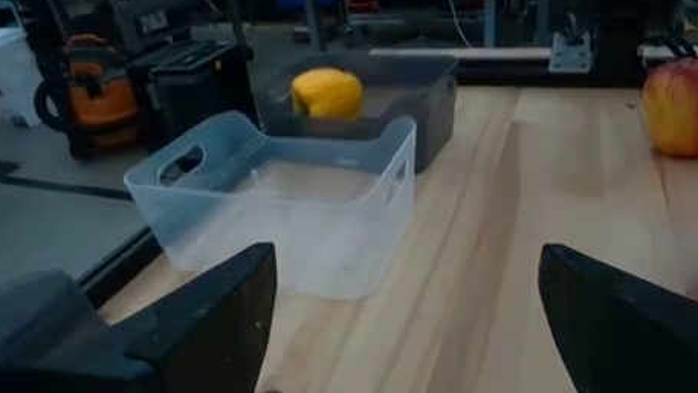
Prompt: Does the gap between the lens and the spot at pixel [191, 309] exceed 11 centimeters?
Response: no

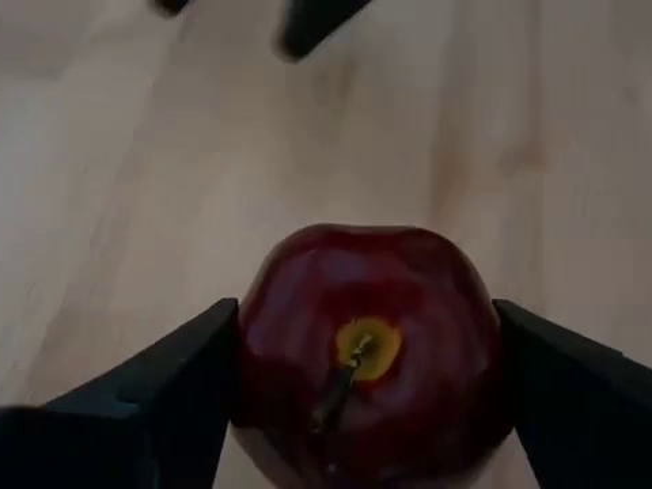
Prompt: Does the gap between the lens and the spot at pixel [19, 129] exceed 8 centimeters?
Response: yes

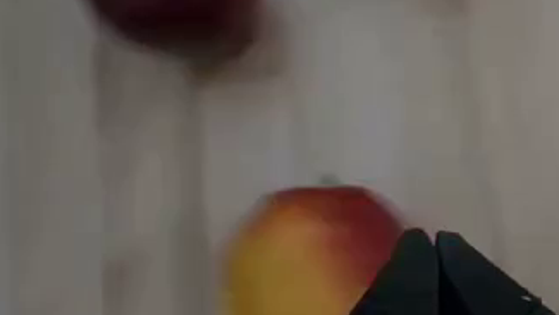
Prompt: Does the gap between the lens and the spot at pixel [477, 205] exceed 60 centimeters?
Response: no

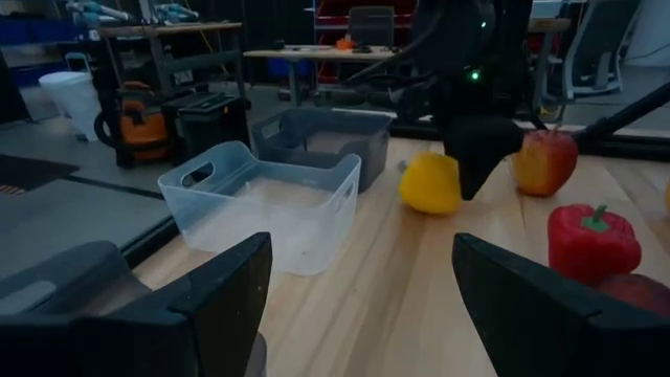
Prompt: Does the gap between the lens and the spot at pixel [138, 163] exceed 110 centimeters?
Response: yes

